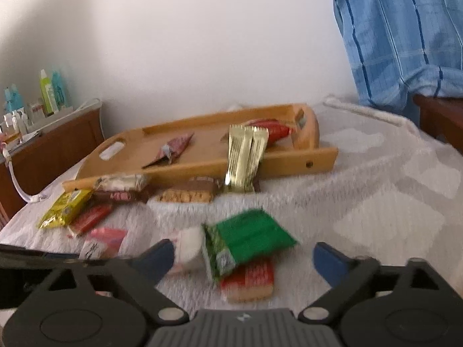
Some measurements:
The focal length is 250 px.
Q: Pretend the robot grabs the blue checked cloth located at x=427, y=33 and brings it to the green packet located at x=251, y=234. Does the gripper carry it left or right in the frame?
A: Left.
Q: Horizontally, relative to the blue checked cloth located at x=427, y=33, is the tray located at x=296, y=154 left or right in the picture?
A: Left.
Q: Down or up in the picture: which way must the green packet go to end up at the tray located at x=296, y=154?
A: Up.
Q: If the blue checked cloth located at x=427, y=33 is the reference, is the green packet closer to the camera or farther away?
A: Closer.
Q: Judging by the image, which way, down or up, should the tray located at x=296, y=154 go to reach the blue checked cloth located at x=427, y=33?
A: Up.
